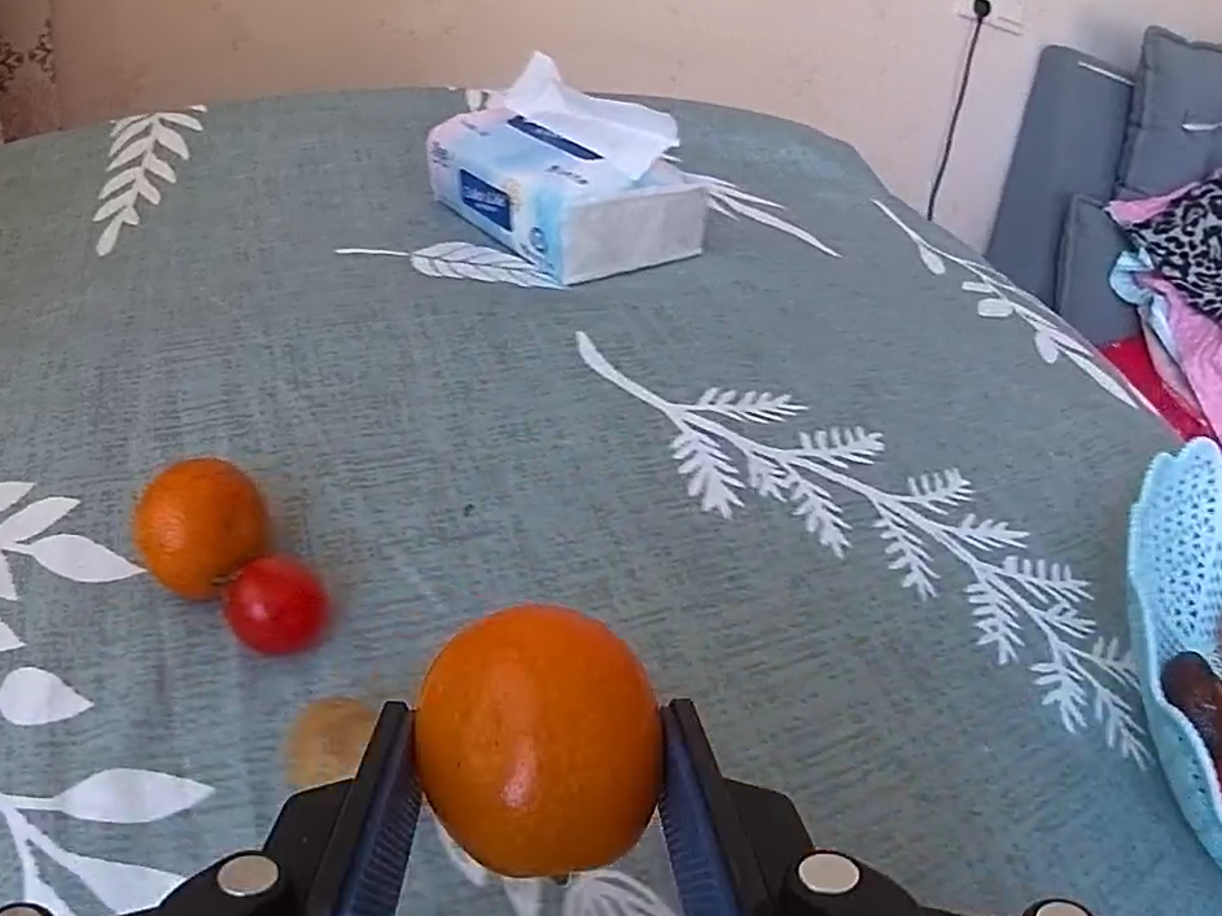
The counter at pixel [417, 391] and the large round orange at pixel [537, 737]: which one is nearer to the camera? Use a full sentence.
Measured from the camera, the closer of the counter at pixel [417, 391] and the large round orange at pixel [537, 737] is the large round orange.
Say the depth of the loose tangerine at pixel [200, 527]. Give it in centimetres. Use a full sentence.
In this image, the depth of the loose tangerine at pixel [200, 527] is roughly 19.5 centimetres.
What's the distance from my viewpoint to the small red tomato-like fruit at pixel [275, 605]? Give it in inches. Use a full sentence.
Seen from the camera, the small red tomato-like fruit at pixel [275, 605] lies at a depth of 7.6 inches.
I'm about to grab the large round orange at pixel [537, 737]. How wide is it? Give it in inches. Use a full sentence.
The large round orange at pixel [537, 737] is approximately 1.4 inches in width.
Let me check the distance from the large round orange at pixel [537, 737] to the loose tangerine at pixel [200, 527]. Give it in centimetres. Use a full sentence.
The distance separating the large round orange at pixel [537, 737] and the loose tangerine at pixel [200, 527] is roughly 13.1 centimetres.
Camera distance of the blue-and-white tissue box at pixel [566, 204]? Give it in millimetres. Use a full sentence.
The range from the camera to the blue-and-white tissue box at pixel [566, 204] is 323 millimetres.
